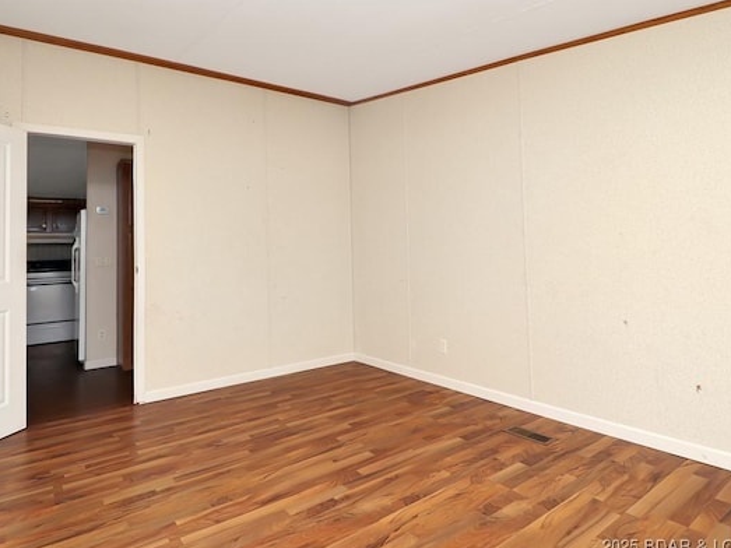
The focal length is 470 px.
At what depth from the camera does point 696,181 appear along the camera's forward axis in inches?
114

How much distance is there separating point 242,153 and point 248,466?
2.88m

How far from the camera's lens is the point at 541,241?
11.8 ft

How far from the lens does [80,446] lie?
3.04 meters

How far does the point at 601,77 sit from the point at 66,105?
395 centimetres

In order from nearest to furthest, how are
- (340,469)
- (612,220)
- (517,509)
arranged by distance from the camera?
1. (517,509)
2. (340,469)
3. (612,220)

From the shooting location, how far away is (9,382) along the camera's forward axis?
3188 millimetres

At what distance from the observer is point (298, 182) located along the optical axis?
4846mm

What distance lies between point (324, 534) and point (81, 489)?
1386mm

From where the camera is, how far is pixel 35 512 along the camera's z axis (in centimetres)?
227

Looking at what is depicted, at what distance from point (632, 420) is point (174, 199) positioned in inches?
154

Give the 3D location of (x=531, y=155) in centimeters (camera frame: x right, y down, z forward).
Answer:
(129, -92, 363)

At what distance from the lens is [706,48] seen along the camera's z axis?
9.25 ft

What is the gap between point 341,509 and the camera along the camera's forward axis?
231cm

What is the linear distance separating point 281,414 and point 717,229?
125 inches

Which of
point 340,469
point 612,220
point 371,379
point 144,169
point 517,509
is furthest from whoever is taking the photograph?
point 371,379

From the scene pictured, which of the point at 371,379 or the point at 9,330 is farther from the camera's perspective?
the point at 371,379

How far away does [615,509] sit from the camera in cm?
234

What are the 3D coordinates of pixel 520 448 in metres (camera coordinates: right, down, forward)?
(0.99, 1.11, 3.04)

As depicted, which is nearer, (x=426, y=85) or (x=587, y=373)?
(x=587, y=373)

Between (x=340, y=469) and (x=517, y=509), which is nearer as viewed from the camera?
(x=517, y=509)

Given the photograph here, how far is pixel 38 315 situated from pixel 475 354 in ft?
19.6

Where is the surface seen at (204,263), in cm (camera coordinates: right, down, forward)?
(-147, -10, 422)
